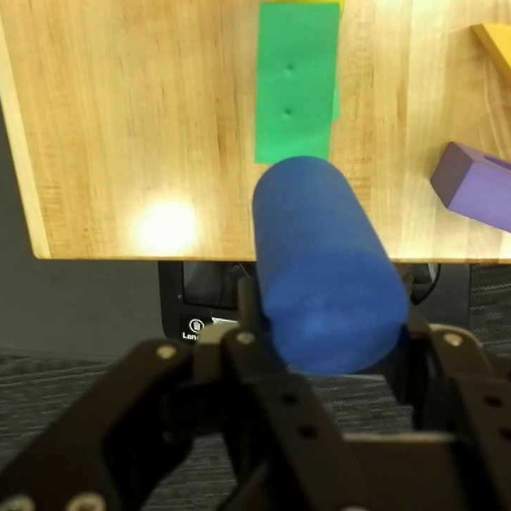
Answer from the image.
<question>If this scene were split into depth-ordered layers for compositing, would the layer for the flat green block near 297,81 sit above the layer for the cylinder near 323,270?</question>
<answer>no</answer>
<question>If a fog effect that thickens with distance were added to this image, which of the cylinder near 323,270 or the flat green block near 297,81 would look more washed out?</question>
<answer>the flat green block</answer>
